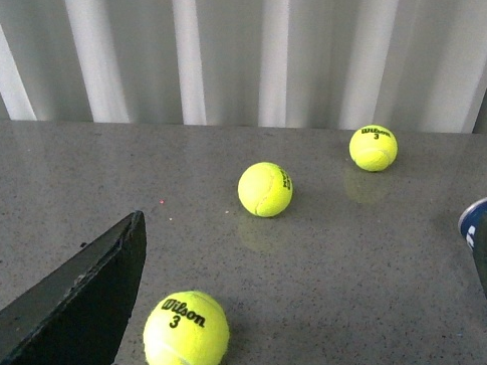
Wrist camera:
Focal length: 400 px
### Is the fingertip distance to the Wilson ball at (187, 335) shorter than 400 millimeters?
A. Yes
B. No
A. Yes

